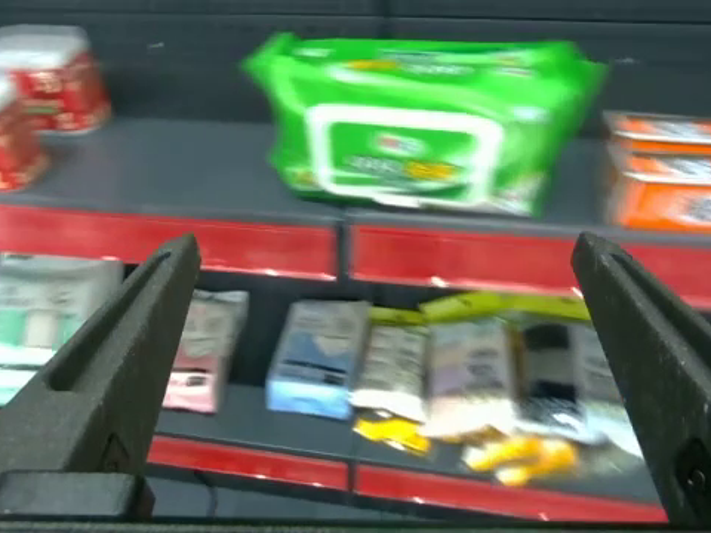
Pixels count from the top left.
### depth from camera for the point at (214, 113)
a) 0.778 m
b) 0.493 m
b

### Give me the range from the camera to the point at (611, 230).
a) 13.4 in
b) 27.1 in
a

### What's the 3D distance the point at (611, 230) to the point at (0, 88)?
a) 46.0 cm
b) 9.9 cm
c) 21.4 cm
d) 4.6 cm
a

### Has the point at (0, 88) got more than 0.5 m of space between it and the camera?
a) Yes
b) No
b

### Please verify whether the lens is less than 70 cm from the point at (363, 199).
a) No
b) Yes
b

